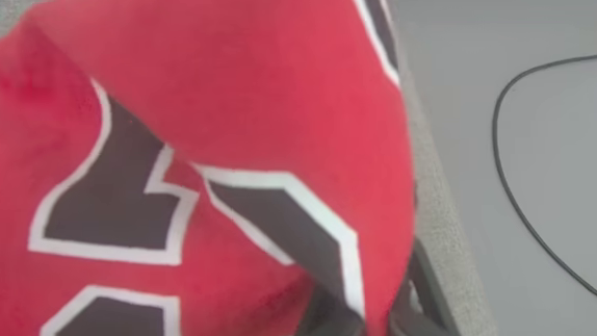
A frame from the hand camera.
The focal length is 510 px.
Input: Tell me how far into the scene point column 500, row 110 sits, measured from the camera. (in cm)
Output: 67.0 centimetres
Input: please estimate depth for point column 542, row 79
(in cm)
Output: 69.6 centimetres
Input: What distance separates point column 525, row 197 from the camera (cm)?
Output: 62.9 centimetres
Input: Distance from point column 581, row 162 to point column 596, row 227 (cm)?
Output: 9.1 centimetres
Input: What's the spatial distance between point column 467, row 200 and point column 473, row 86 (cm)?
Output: 16.7 centimetres
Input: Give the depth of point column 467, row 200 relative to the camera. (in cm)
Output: 61.7 centimetres
